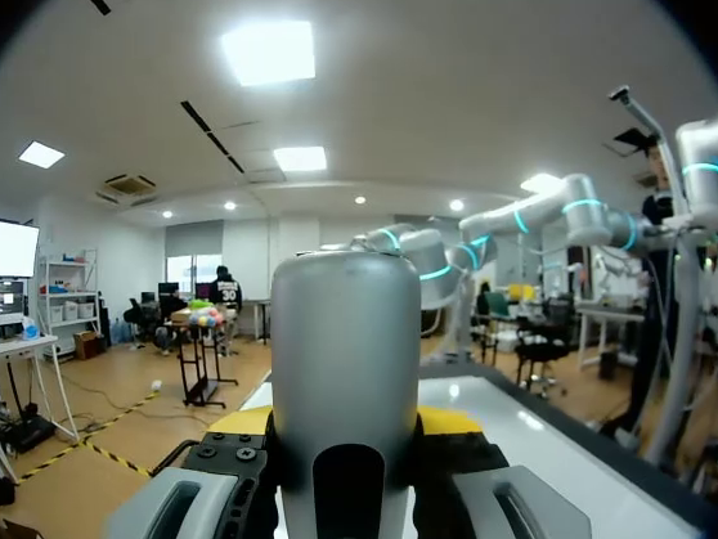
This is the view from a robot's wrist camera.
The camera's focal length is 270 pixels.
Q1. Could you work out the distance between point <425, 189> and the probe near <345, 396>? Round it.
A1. 15 feet.

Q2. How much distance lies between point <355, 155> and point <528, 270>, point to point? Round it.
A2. 12 feet.

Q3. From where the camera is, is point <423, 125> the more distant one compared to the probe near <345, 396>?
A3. Yes.

